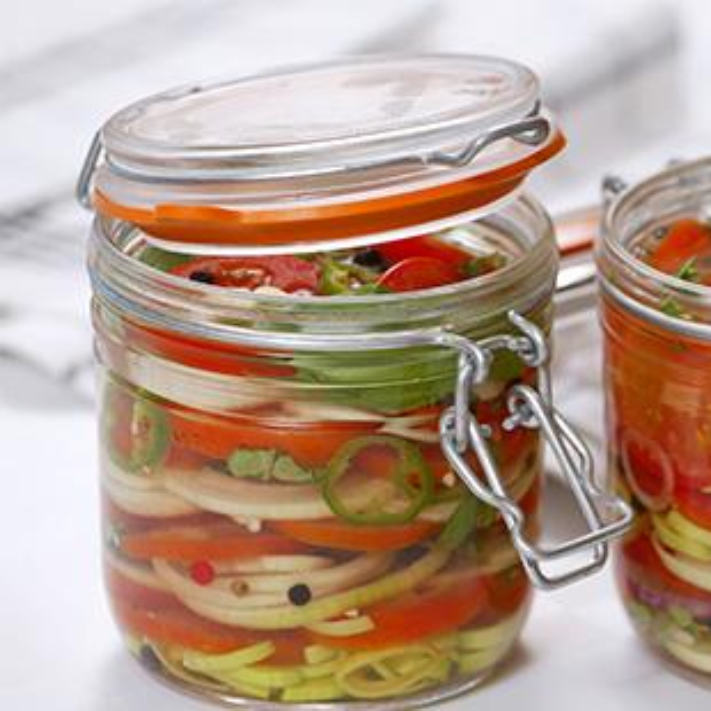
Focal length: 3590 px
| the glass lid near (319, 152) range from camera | 763 mm |
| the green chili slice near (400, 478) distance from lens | 779 mm |
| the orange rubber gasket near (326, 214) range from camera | 759 mm |
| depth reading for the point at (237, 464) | 774 mm |
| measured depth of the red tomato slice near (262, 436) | 773 mm |
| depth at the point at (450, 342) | 765 mm |
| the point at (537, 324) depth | 795 mm |
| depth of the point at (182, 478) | 783 mm |
